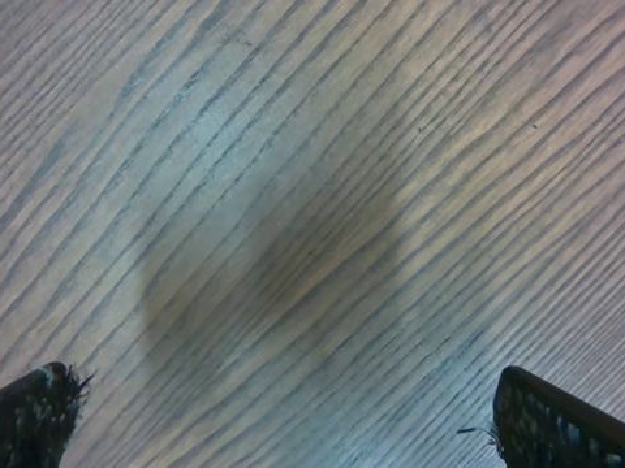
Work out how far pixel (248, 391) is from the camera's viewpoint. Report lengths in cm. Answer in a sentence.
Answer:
Looking through the camera, pixel (248, 391) is about 19.1 centimeters away.
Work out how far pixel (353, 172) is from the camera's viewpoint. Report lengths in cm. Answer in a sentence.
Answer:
Looking through the camera, pixel (353, 172) is about 18.7 centimeters away.
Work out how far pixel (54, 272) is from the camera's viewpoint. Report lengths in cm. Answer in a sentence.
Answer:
Looking through the camera, pixel (54, 272) is about 17.9 centimeters away.
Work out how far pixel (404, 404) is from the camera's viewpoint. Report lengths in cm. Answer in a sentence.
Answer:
Looking through the camera, pixel (404, 404) is about 19.8 centimeters away.
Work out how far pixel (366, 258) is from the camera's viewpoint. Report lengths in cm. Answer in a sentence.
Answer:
Looking through the camera, pixel (366, 258) is about 19.0 centimeters away.
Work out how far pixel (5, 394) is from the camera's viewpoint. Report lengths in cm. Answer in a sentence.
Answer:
Looking through the camera, pixel (5, 394) is about 7.1 centimeters away.
